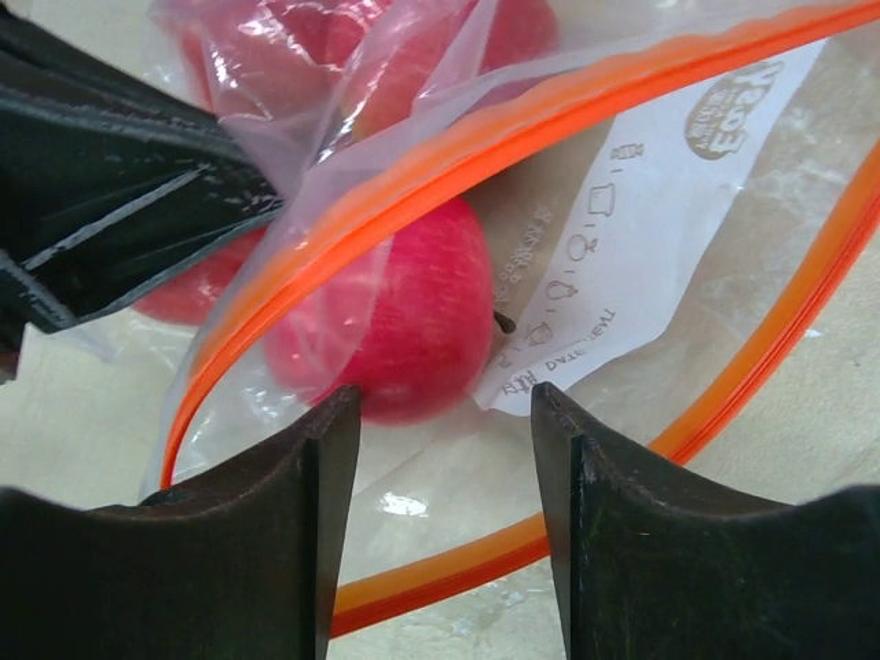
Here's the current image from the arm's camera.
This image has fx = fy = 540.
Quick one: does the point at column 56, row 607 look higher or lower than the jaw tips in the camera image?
In the camera image, the point at column 56, row 607 appears lower than the jaw tips.
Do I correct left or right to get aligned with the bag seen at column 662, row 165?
My answer: right.
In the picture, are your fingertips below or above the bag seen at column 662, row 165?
In the picture, the fingertips are below the bag seen at column 662, row 165.
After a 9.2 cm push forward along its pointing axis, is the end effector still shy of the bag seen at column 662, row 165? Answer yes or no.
no
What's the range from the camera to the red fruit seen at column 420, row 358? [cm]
It's roughly 14.9 cm from the lens.
